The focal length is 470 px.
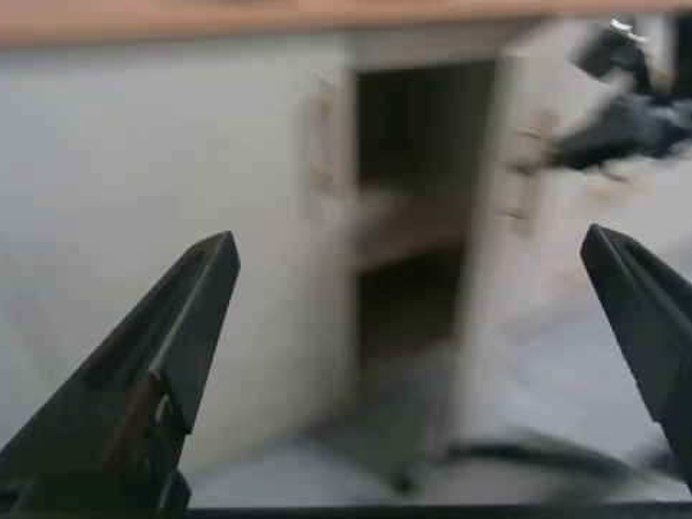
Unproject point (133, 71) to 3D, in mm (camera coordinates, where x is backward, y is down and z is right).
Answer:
(-425, -165, -186)

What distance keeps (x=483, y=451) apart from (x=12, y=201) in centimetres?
86.7

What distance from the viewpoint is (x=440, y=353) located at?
0.935 m

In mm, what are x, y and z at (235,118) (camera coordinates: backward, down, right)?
(-488, -143, -112)

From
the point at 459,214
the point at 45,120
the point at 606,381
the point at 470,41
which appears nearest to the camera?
the point at 45,120

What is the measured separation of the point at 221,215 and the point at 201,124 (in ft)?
0.349

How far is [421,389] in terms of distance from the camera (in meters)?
1.034

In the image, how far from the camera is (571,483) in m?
0.846

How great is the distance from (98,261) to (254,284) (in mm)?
182

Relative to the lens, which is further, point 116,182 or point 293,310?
point 293,310

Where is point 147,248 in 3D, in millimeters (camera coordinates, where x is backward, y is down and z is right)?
(-524, -12, -215)

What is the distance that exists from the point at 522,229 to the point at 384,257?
31.9 cm

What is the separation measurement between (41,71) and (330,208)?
324 millimetres

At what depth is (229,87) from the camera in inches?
18.49

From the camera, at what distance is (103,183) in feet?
1.524

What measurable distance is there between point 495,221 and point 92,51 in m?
0.635

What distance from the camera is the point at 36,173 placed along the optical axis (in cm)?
43.3

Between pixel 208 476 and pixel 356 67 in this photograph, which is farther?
pixel 208 476

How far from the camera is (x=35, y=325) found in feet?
1.703

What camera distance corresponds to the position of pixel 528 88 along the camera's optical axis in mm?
672

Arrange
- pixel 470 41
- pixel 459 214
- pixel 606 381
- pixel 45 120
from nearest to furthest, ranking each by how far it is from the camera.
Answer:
pixel 45 120, pixel 470 41, pixel 459 214, pixel 606 381

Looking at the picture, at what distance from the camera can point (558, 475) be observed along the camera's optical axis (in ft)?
2.838

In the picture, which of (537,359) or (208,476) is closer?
(208,476)
